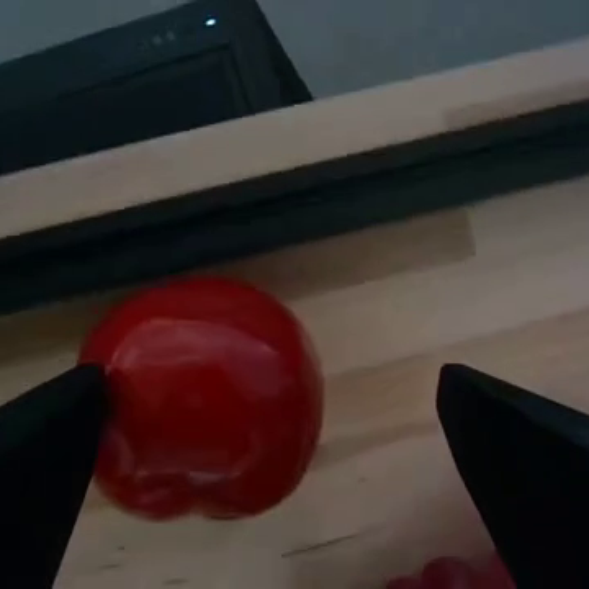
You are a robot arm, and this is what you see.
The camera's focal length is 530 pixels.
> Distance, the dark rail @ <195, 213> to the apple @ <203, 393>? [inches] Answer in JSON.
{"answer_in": 2.4}
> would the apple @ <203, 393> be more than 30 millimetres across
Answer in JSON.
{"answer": true}
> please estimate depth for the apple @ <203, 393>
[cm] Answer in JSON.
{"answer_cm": 10.1}
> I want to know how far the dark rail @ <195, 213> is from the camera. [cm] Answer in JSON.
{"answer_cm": 14.6}
